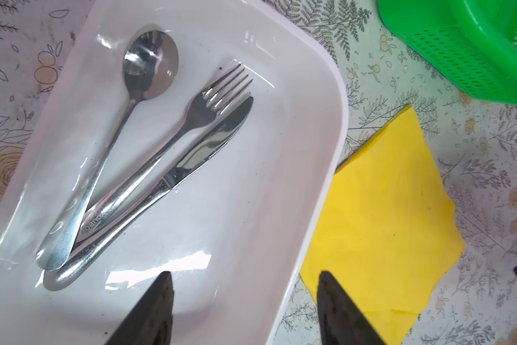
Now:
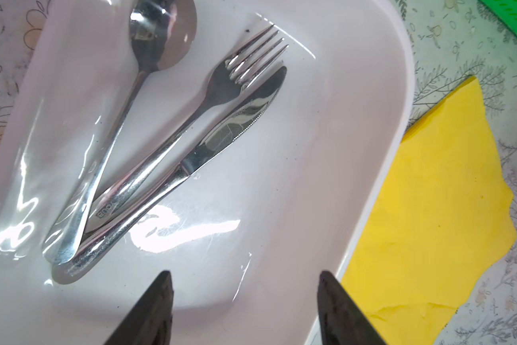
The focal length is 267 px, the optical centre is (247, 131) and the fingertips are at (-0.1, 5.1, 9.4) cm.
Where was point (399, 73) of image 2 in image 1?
[337, 103]
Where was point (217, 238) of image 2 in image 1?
[195, 247]
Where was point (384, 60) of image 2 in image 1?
[325, 93]
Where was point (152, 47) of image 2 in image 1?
[142, 81]
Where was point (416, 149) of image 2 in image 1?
[367, 166]
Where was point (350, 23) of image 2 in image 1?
[298, 63]
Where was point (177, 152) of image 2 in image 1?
[161, 168]
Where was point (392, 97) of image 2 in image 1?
[331, 122]
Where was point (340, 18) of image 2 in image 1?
[291, 59]
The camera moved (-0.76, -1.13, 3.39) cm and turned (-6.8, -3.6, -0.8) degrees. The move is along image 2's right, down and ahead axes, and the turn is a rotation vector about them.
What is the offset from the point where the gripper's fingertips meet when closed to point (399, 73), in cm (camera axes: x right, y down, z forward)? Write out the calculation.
Same point in image 1: (337, 103)
Lens distortion: small
Without the rotation = (337, 103) rotated by (6.8, 3.6, 0.8) degrees = (359, 71)
Parallax in x = 359 − 399 = -40 px
Pixels from centre = 359 − 247 = 112 px
Depth = (focal length × move right − pixels from centre × move ahead) / parallax = (267 × (-0.76) − 112 × 3.39) / (-40) = (-202.92 − 379.68) / (-40) = -582.6 / (-40) = 14.6 cm
Right of the camera ≈ 8.4 cm
Down from the camera ≈ -3.0 cm
Offset = (right, down, depth) − fingertips = (8.4, -3.0, 14.6) − (-0.1, 5.1, 9.4) = (8.5, -8.1, 5.2) cm
Would closing now pinch that exact spot? no
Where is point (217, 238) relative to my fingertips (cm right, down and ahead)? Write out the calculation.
Same point in image 1: (195, 247)
Lens distortion: small
Without the rotation = (195, 247) rotated by (6.8, 3.6, 0.8) degrees = (213, 209)
Parallax in y = 209 − 238 = -29 px
Pixels from centre = 209 − 131 = 78 px
Depth = (focal length × move down − pixels from centre × move ahead) / parallax = (267 × (-1.13) − 78 × 3.39) / (-29) = (-301.71 − 264.42) / (-29) = -566.13 / (-29) = 19.5 cm
Right of the camera ≈ -2.1 cm
Down from the camera ≈ 7.3 cm
Offset = (right, down, depth) − fingertips = (-2.1, 7.3, 19.5) − (-0.1, 5.1, 9.4) = (-2.0, 2.2, 10.1) cm
Would closing now pinch that exact spot? no
